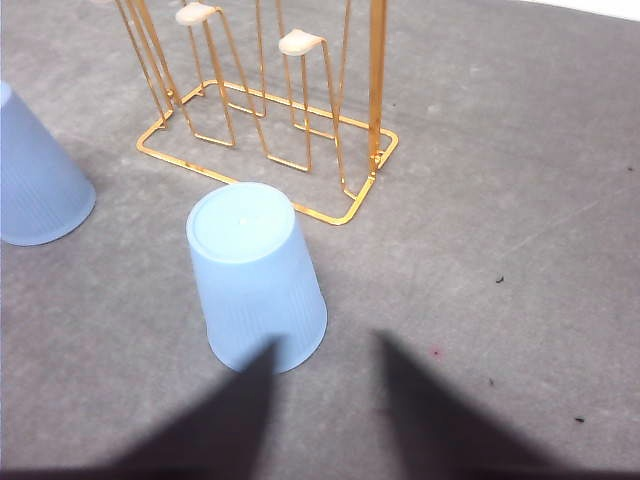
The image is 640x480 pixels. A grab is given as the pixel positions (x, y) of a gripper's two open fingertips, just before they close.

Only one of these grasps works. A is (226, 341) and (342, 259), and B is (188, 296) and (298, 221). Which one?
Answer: B

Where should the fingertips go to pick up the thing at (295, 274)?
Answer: [[178, 286], [322, 245]]

